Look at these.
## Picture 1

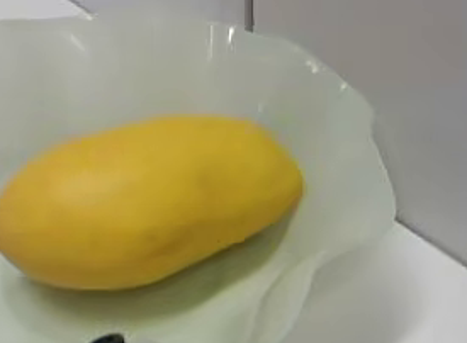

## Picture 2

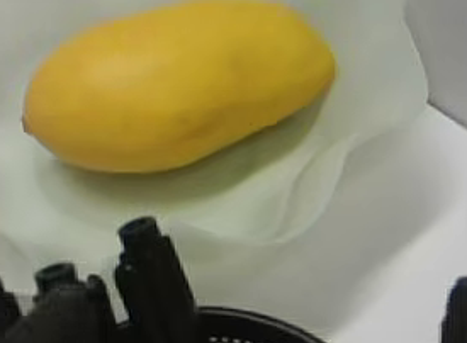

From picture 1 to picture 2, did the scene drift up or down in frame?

up

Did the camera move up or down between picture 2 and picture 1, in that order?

up

